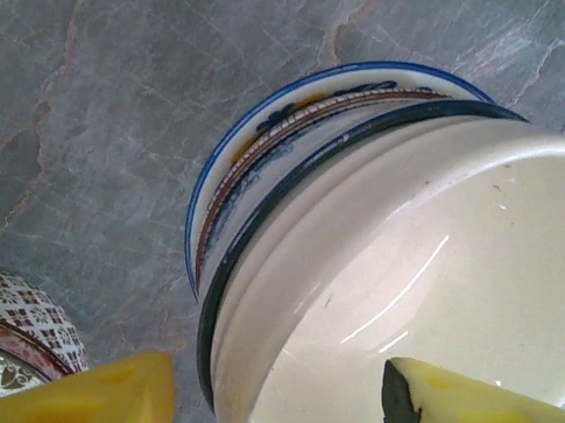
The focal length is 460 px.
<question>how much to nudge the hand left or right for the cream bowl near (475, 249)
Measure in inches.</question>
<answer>2.3 inches to the right or so.</answer>
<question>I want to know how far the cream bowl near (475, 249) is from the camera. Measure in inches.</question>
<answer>5.4 inches.</answer>
